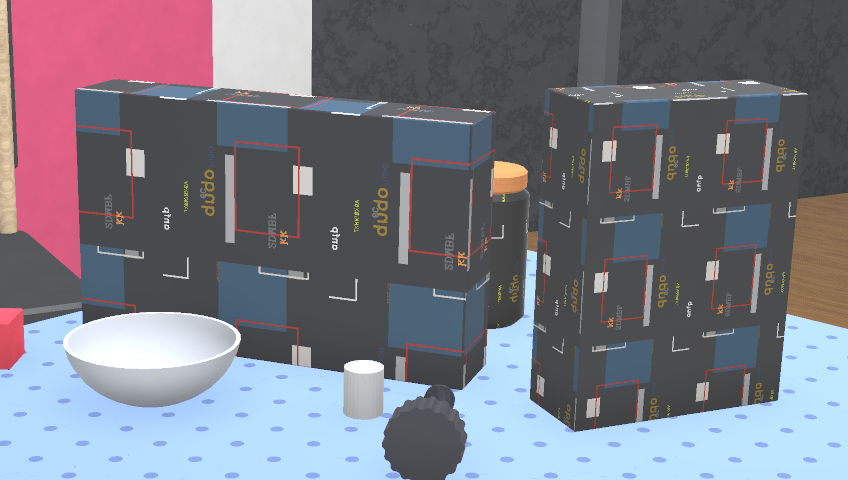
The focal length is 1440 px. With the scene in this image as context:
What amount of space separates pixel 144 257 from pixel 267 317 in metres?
0.103

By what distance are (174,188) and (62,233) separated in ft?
6.025

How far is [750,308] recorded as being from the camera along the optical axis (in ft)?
3.144

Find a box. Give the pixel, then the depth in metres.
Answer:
(664, 248), 0.917 metres

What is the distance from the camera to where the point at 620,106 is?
877 millimetres

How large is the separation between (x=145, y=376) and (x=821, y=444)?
430 millimetres

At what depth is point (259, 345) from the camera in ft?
3.395

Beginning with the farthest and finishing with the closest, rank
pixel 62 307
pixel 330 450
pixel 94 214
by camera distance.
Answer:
pixel 62 307 → pixel 94 214 → pixel 330 450

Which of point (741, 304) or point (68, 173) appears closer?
point (741, 304)

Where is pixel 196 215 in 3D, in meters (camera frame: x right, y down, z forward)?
(-0.162, -0.017, 1.027)

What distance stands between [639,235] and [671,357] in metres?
0.090

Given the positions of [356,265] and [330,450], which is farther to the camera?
[356,265]

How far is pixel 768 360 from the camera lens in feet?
3.202

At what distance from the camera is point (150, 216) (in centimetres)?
103.9

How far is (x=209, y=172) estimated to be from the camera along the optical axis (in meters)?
1.015

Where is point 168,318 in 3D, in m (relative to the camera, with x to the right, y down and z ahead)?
(-0.179, 0.055, 1.013)

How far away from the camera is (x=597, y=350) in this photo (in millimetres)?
916

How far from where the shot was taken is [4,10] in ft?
6.960
